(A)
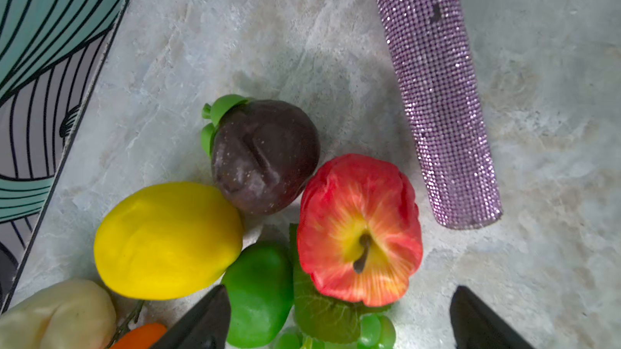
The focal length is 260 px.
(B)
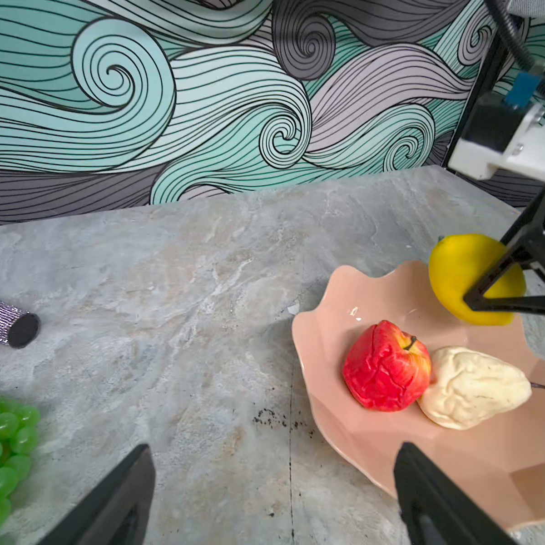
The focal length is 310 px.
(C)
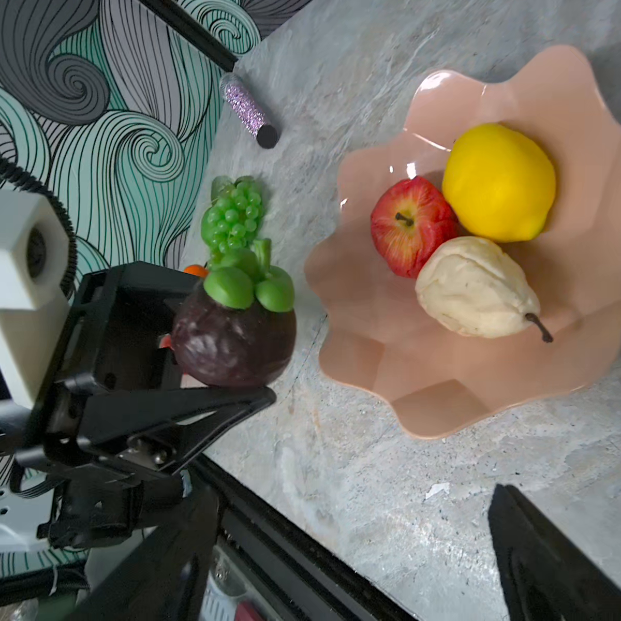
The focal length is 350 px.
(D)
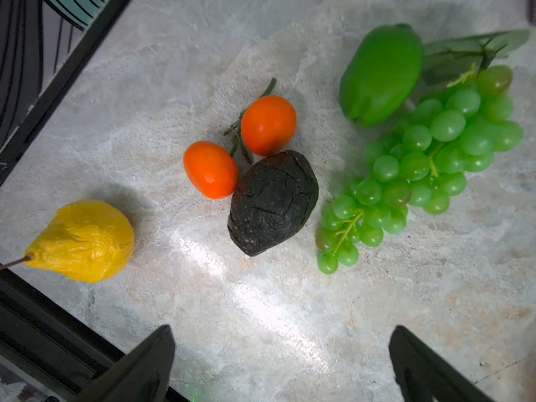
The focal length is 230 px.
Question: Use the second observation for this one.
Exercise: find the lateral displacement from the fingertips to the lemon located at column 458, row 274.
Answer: right: 161 mm

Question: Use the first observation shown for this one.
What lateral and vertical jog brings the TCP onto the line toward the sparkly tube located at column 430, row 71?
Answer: right: 47 mm and up: 62 mm

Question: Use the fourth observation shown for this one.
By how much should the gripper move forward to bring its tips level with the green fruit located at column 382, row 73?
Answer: 105 mm

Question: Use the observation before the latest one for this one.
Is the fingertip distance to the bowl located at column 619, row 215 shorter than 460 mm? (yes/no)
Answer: yes

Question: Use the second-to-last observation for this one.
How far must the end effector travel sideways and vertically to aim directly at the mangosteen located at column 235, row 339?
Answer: left: 49 mm and up: 6 mm

